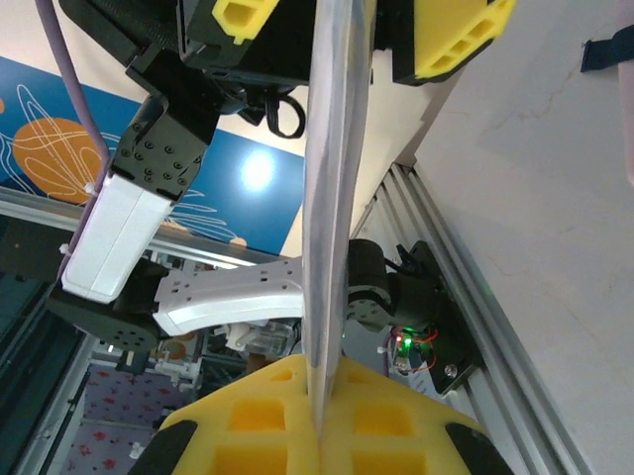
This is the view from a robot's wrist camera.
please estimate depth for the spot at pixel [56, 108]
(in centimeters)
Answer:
60.8cm.
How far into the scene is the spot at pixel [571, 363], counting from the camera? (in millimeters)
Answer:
293mm.
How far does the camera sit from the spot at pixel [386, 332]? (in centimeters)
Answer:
56.5cm.
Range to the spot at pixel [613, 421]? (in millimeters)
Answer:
256mm.
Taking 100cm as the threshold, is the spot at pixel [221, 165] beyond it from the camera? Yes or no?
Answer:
No.
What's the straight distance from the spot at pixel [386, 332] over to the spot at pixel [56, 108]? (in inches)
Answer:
24.3in.
